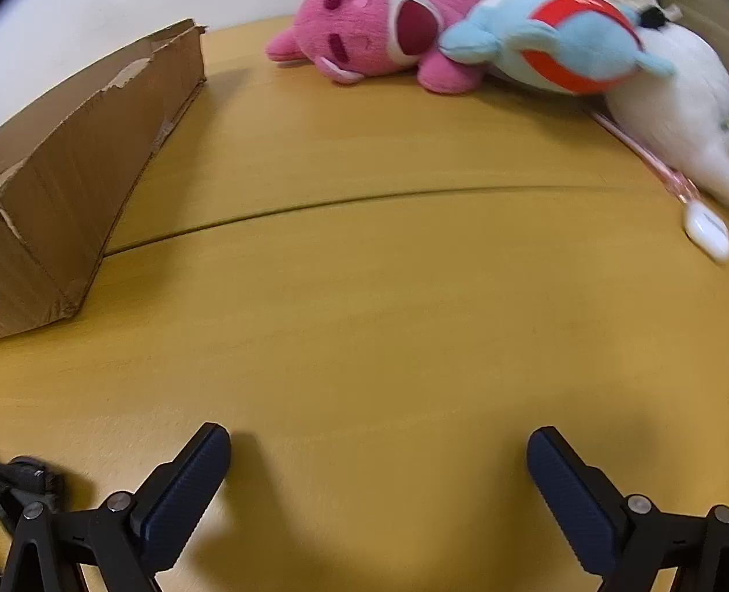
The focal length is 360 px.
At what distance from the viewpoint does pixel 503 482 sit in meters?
0.101

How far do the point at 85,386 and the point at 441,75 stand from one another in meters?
0.328

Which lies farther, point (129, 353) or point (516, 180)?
point (516, 180)

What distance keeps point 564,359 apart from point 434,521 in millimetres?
81

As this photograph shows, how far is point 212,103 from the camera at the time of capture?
285 millimetres

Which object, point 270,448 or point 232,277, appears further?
point 232,277

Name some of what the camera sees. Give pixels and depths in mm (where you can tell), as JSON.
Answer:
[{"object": "table", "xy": [404, 326], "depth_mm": 138}, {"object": "bright pink plush", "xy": [375, 31], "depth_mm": 234}, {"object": "cardboard box", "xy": [58, 180]}]

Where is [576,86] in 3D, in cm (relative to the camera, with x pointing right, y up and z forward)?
(15.0, 15.4, 18.8)

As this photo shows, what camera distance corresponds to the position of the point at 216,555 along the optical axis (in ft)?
0.289

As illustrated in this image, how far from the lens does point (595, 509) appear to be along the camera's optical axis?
0.059m

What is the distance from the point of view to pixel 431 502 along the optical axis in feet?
0.326

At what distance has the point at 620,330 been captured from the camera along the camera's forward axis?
13.3cm

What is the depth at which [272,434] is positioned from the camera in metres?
0.114

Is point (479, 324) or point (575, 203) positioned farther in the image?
point (575, 203)

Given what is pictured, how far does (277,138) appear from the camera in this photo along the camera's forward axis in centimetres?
22.7

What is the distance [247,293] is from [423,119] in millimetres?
184

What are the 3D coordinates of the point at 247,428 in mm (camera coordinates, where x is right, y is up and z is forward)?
(-42, -47, 116)

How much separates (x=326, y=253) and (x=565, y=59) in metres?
0.202
